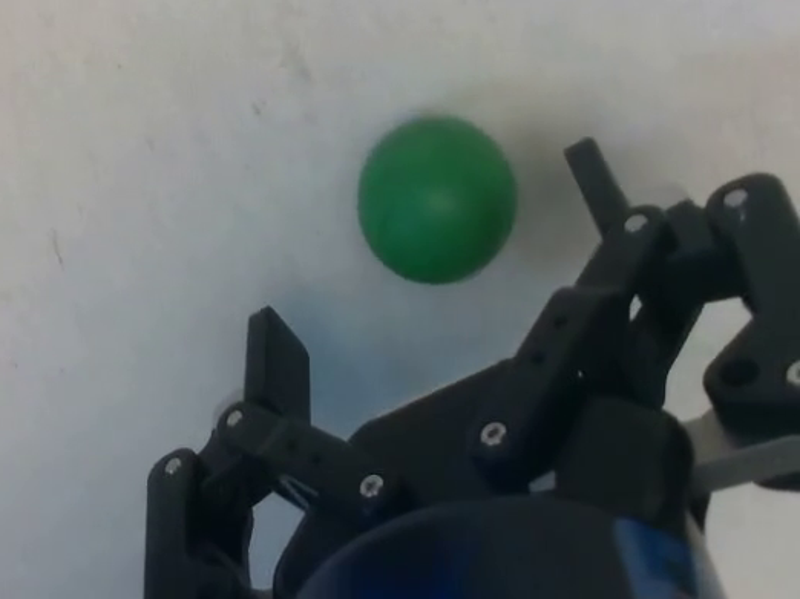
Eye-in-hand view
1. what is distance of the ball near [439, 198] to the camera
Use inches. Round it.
9 inches
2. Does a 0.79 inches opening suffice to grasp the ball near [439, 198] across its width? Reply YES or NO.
NO
